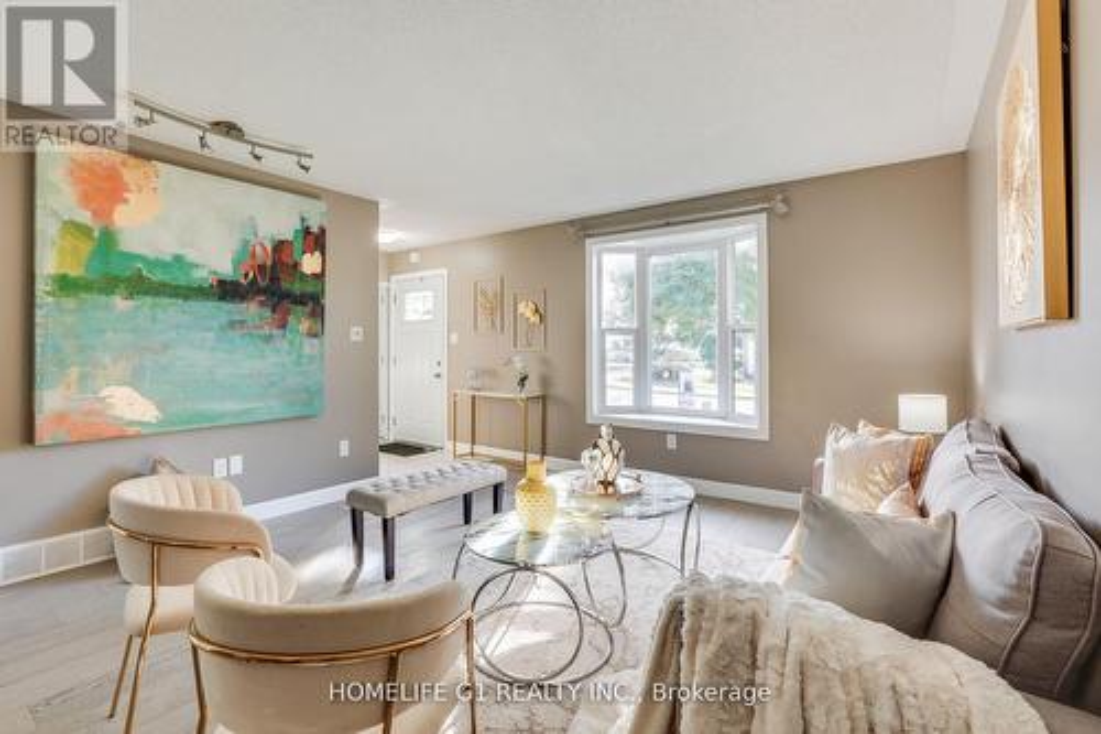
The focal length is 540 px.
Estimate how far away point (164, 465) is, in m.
3.07
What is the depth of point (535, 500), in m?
2.17
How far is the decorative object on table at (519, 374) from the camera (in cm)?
541.8
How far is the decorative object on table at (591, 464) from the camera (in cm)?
273.2
